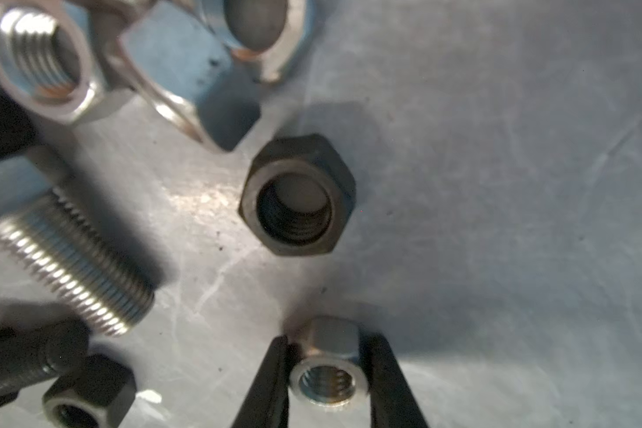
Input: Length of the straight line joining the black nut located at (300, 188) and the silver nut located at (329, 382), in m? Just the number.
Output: 0.058
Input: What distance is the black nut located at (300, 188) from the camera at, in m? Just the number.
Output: 0.075
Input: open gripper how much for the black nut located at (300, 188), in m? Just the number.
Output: 0.023
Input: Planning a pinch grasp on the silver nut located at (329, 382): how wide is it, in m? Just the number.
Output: 0.018
